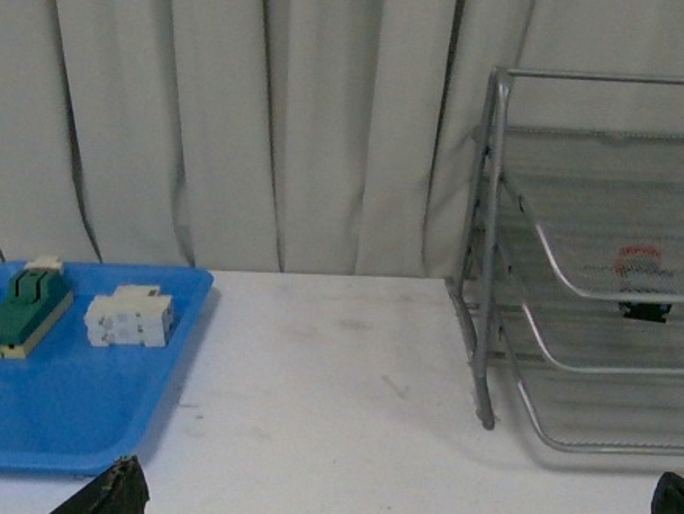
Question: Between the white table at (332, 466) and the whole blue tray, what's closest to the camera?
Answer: The white table.

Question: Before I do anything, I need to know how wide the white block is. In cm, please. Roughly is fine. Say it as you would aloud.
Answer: Eight centimetres.

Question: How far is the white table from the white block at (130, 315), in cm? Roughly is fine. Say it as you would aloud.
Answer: Twenty-five centimetres.

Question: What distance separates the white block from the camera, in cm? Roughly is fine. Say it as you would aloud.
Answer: Fifty-nine centimetres.

